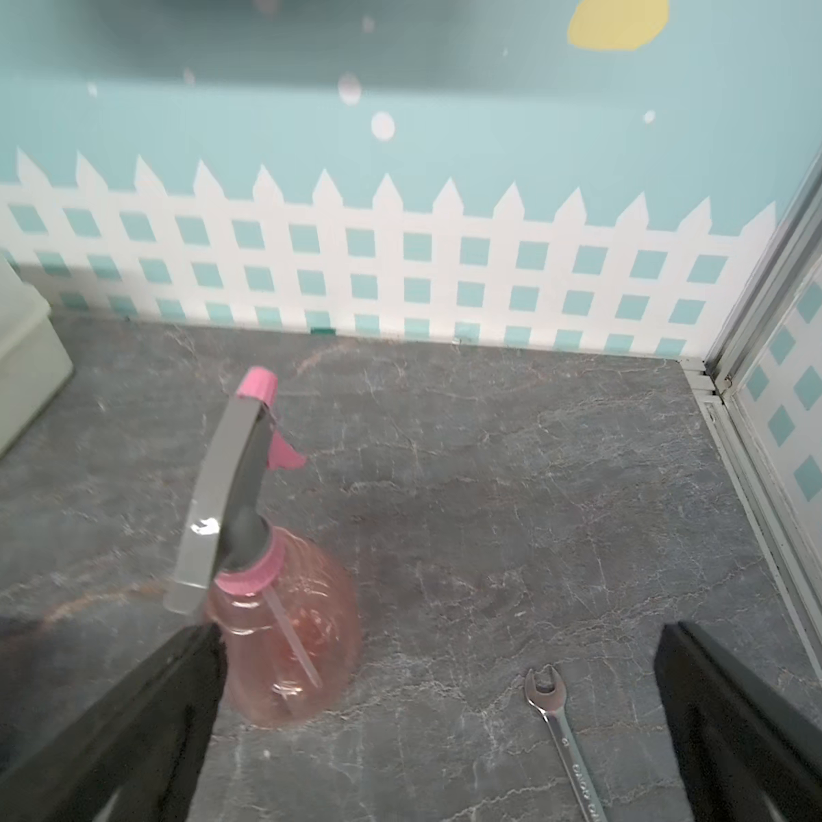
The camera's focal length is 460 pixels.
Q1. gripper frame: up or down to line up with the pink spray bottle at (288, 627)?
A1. down

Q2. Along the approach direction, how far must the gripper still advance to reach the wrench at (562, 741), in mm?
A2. 96 millimeters

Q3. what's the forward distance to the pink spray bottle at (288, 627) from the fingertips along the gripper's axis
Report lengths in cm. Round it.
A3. 9 centimeters

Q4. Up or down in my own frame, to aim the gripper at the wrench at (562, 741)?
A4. down

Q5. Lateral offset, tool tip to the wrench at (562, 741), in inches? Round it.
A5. right 3 inches

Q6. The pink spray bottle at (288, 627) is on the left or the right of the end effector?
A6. left

